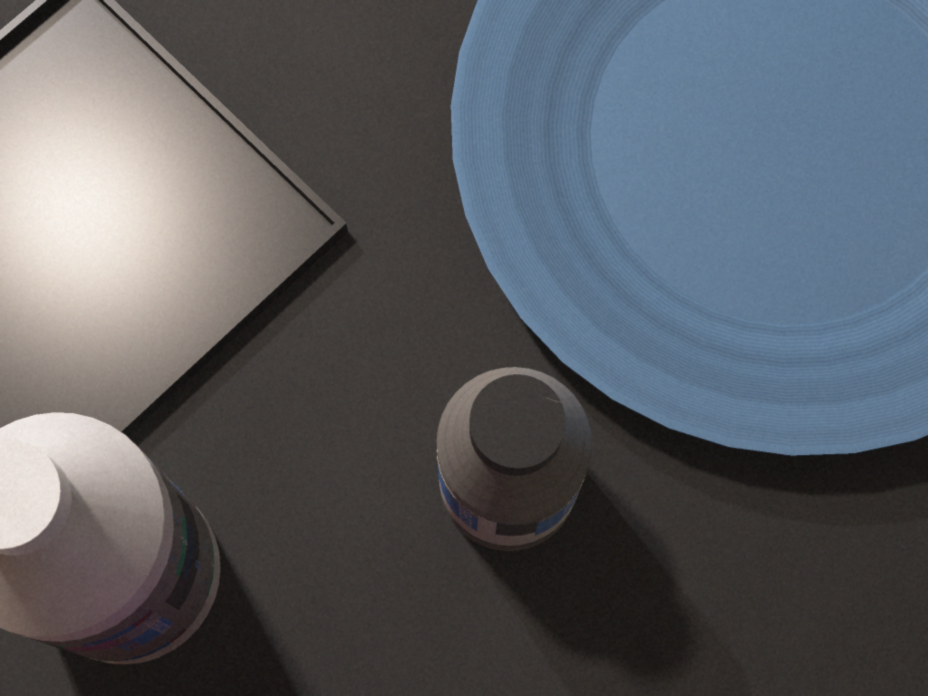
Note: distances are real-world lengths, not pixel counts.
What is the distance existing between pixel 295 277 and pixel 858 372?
21.8 cm

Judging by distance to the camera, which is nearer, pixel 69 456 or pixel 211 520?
pixel 69 456

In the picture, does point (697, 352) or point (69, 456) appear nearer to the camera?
point (69, 456)

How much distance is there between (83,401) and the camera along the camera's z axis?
0.60 meters

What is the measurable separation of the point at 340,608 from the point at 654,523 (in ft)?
0.40

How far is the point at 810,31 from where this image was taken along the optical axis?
639 mm

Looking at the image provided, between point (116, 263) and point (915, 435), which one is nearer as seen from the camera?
point (915, 435)

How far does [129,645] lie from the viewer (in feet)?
1.72

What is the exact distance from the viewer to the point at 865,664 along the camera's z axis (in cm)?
57.6

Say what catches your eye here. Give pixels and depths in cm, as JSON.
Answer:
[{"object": "bottle", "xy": [512, 457], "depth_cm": 48.8}]

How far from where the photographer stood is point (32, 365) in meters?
0.60

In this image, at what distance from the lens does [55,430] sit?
1.540ft

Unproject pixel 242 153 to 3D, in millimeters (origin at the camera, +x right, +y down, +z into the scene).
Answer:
(-88, -77, 626)

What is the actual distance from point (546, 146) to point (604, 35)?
0.06 metres

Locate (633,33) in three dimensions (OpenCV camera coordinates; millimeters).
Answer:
(69, -128, 638)

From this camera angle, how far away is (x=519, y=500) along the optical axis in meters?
0.51

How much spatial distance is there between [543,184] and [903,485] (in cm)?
17.8

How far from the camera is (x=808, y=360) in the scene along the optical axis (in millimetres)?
597
